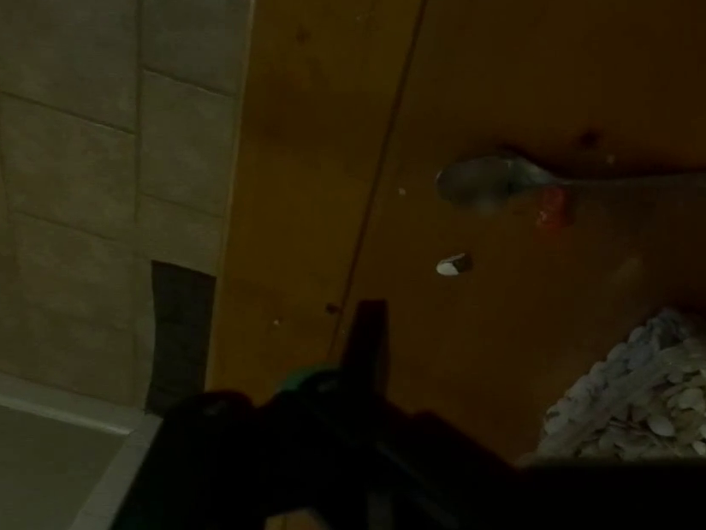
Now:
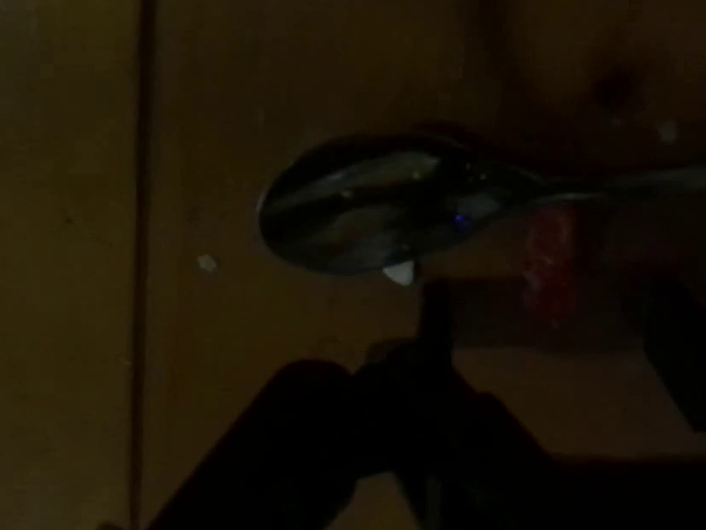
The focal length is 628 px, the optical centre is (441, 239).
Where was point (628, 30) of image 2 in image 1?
[596, 117]
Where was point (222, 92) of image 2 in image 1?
[425, 124]
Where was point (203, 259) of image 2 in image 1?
[400, 189]
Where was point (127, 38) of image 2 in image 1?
[391, 100]
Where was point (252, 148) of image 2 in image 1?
[433, 147]
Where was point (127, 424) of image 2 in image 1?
[351, 257]
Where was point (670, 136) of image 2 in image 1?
[611, 160]
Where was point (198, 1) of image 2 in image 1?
[423, 90]
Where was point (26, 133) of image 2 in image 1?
[341, 131]
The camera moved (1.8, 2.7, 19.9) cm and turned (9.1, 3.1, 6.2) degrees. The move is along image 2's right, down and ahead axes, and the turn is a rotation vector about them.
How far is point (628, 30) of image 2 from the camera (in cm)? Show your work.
Same point in image 1: (596, 117)
Lens distortion: small
With the camera's turn undone = (596, 117) rotated by (-9.1, -3.1, -6.2) degrees = (549, 205)
Disparity in y = 205 - 30 = 175 px
Pixels from centre = 205 - 239 = -34 px
Depth = (focal length * move down - pixels from centre * move ahead) / disparity = (628 * 2.7 - (-34) * 19.9) / 175 = (1695.6 - (-676.6)) / 175 = 2372.2 / 175 = 13.6 cm
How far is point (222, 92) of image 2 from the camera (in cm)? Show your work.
Same point in image 1: (425, 124)
Lens distortion: small
With the camera's turn undone = (425, 124) rotated by (-9.1, -3.1, -6.2) degrees = (385, 229)
Disparity in x = 385 - 222 = 163 px
Pixels from centre = 385 - 441 = -56 px
Depth = (focal length * move right - pixels from centre * move ahead) / disparity = (628 * 1.8 - (-56) * 19.9) / 163 = (1130.4 - (-1114.4)) / 163 = 2244.8 / 163 = 13.8 cm
